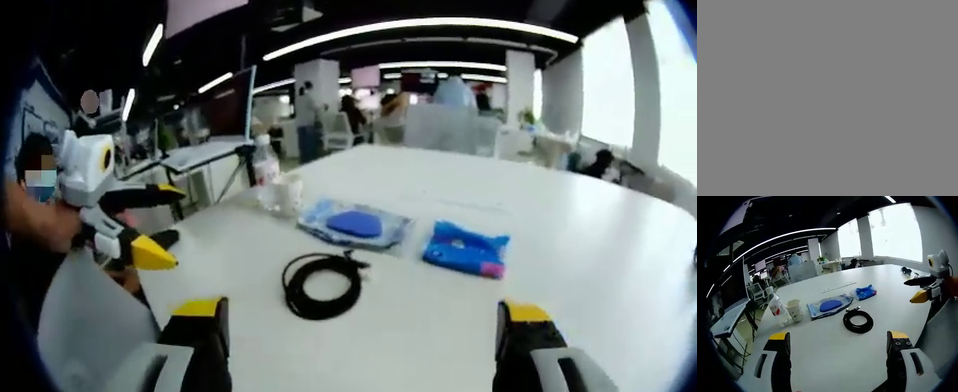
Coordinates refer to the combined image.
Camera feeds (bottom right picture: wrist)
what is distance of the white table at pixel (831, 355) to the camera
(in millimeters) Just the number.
194
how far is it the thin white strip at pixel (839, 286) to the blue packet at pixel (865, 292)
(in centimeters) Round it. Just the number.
23
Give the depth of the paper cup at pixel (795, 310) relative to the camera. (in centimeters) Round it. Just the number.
31
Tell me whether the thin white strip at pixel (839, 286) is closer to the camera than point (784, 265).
Yes
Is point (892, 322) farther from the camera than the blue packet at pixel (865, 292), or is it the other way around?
blue packet at pixel (865, 292)
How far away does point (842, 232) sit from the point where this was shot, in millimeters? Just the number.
3568
